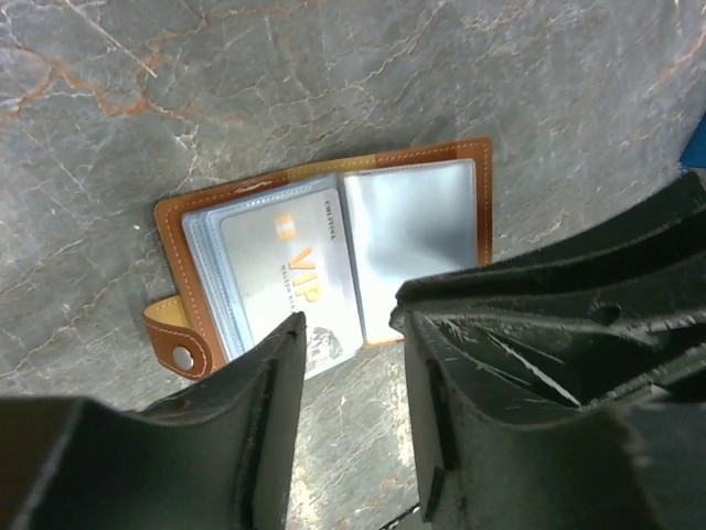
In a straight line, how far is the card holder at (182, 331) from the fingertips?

6.9 cm

